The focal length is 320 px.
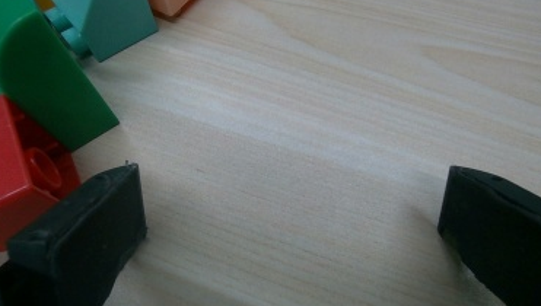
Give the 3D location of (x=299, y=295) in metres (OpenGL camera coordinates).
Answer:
(0.008, -0.040, -0.089)

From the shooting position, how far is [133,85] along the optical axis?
0.406 feet

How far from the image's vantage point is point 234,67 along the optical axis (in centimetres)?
12.9

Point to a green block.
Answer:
(43, 91)

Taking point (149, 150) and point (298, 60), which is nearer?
point (149, 150)

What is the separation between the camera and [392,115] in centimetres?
11.8

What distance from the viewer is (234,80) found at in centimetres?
12.5

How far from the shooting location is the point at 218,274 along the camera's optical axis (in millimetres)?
91

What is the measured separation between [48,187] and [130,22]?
7.7 cm

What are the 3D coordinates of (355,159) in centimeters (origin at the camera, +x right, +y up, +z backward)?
(2.9, -0.2, -11.0)

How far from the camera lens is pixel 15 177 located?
2.77 inches

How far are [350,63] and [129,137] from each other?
0.09m

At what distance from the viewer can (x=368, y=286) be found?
0.297ft

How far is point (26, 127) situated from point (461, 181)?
116 mm

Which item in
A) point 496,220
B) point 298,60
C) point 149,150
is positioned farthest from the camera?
point 298,60

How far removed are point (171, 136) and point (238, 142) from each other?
0.02 meters

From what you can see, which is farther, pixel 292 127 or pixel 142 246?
pixel 292 127

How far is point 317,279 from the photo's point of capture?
9.1cm
